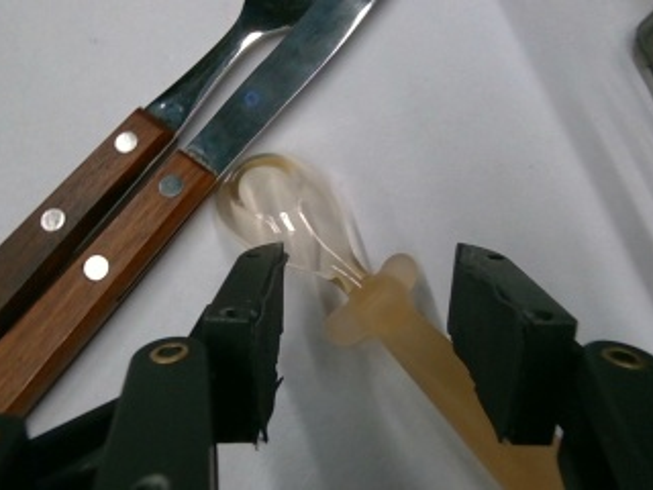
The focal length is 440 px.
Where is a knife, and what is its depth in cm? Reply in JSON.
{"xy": [45, 337], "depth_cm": 10.0}
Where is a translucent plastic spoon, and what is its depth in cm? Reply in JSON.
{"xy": [278, 207], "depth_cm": 11.9}
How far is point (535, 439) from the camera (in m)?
0.070
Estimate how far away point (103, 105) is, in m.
0.127
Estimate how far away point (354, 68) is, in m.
0.132
